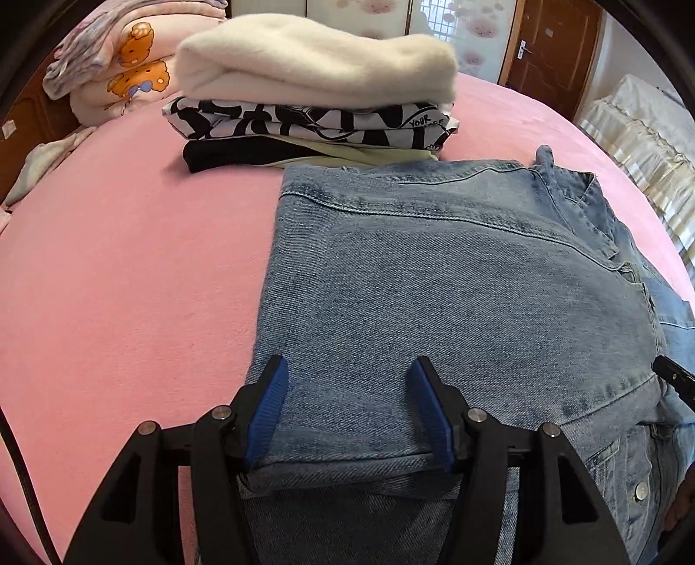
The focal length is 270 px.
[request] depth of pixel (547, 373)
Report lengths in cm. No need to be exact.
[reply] 11 centimeters
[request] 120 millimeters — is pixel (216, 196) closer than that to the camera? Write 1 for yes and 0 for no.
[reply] 0
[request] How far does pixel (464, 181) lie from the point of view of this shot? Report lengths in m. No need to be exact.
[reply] 0.20 meters
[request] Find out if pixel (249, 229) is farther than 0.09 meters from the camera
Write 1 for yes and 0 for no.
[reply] 1
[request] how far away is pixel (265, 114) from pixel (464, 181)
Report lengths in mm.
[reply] 187 millimeters
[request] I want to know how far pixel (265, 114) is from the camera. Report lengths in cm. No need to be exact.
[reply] 19 centimeters
